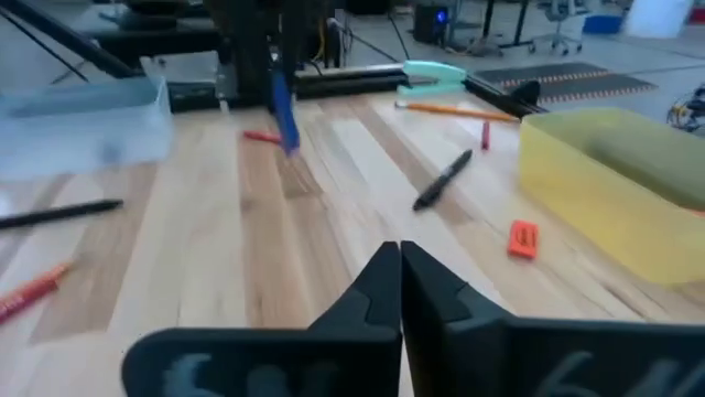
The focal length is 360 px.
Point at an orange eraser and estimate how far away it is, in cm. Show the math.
Position in the image: (522, 247)
Edges: (509, 237), (537, 241)
Span in the image = sqrt((537 - 509)**2 + (241 - 237)**2) = 28 px
Physical span ~ 2.3 cm
Distance = focal length * physical span / span in the image = 360 * 2.3 / 28 = 29.6 cm
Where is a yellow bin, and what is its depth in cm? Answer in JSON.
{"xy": [630, 150], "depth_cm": 37.6}
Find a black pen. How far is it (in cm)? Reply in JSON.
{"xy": [432, 193], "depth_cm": 35.7}
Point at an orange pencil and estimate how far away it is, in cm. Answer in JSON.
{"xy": [416, 106], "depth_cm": 56.4}
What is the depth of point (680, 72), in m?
3.595
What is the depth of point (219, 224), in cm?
32.6
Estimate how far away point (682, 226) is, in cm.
23.2
